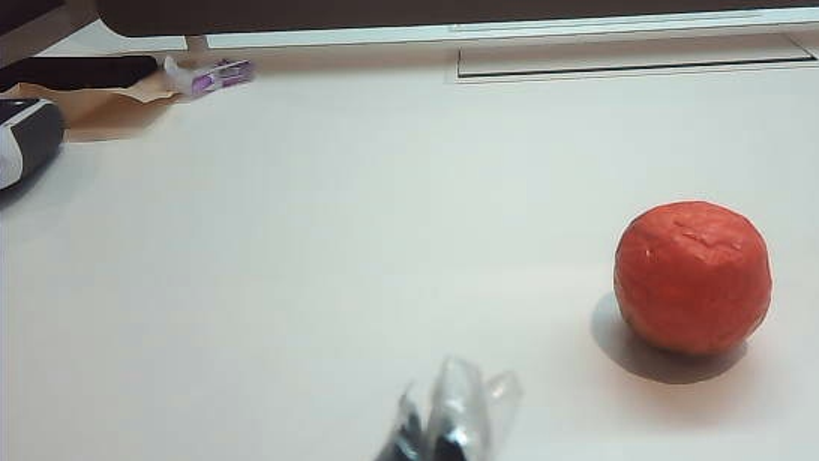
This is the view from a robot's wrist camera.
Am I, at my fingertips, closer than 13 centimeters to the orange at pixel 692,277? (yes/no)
No.
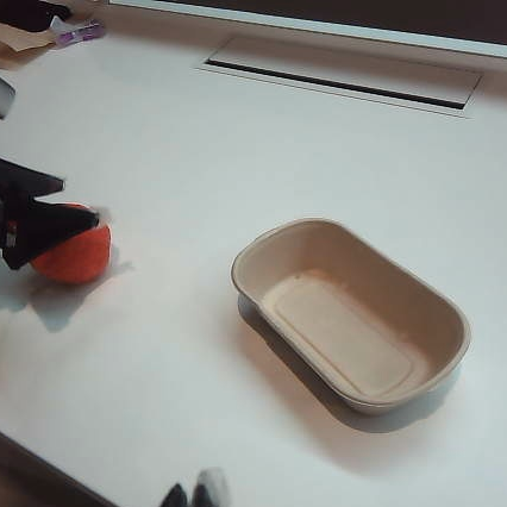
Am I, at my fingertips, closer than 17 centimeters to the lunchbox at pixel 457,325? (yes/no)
No.
